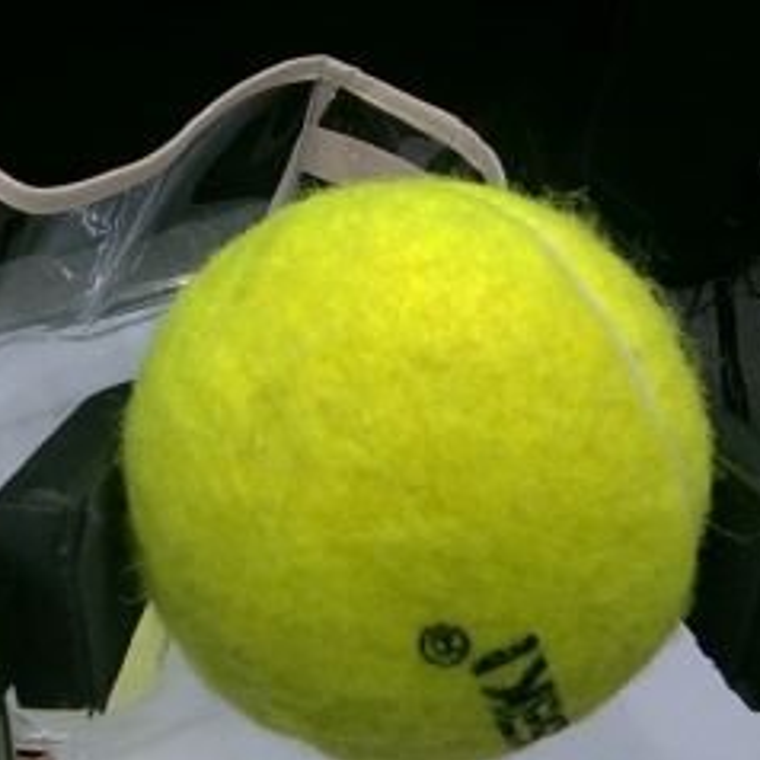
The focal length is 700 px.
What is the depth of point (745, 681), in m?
0.075
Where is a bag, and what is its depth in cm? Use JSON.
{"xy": [14, 282], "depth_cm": 31.4}
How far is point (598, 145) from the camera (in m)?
1.564
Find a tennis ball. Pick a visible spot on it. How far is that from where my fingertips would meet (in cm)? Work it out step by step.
Where the fingertips would meet: pixel (388, 422), depth ≈ 11.2 cm
Tennis ball: pixel (416, 429), depth ≈ 6.0 cm
Ahead = object depth − fingertip depth = 6.0 − 11.2 = -5.2 cm
Right of the fingertips ≈ -0.2 cm
Down from the fingertips ≈ -0.2 cm
Total distance = √(ahead² + right² + down²) = √((-5.2)² + (-0.2)² + (-0.2)²) = 5.2 cm
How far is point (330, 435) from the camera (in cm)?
6.1
